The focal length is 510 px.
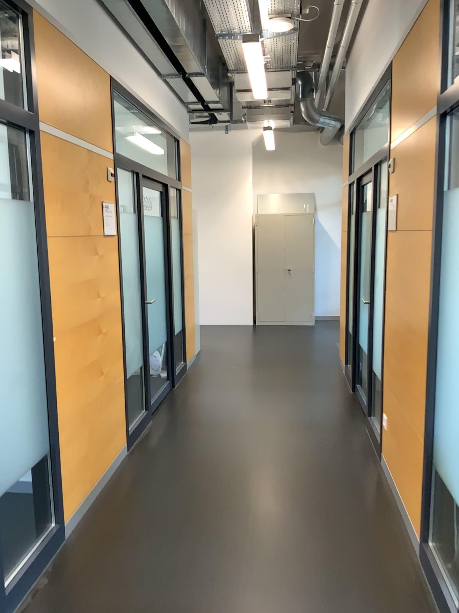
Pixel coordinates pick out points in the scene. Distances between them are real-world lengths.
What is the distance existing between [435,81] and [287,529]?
228cm

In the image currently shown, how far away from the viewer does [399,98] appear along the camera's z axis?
2859mm

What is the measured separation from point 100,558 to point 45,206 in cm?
173

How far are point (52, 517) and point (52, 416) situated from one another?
524mm

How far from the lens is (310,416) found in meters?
4.32

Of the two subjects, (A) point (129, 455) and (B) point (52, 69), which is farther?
(A) point (129, 455)

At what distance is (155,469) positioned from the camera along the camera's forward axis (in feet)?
11.2

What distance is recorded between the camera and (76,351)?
281 centimetres

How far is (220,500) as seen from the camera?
9.86ft

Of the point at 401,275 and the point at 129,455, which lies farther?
the point at 129,455

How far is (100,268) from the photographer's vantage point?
3.18 metres

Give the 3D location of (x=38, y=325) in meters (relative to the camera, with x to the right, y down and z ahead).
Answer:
(-0.89, 0.12, 2.39)

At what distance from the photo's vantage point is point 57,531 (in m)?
2.59

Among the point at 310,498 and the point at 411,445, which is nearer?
the point at 411,445

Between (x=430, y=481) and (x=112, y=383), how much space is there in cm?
200

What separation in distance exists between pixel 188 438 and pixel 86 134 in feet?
7.57

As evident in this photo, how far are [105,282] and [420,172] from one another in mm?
1972

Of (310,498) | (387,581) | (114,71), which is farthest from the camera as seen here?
(114,71)

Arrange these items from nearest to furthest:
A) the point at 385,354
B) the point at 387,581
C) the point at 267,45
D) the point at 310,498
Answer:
1. the point at 387,581
2. the point at 310,498
3. the point at 385,354
4. the point at 267,45

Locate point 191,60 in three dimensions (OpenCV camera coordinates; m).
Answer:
(-0.32, -2.08, 4.41)

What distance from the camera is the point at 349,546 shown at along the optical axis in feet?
8.37

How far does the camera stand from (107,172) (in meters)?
3.28

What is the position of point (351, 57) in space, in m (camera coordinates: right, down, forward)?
(1.12, -2.20, 4.63)
